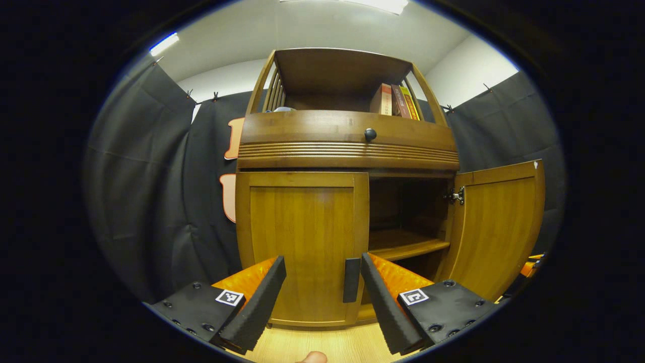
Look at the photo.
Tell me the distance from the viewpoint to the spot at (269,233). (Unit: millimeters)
296 mm

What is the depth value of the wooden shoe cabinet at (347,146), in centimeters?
30.8 cm

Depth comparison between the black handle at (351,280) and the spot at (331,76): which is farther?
The spot at (331,76)

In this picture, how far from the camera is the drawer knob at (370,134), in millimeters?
297 mm

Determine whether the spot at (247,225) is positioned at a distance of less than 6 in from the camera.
No

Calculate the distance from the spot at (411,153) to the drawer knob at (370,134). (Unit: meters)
0.108 m

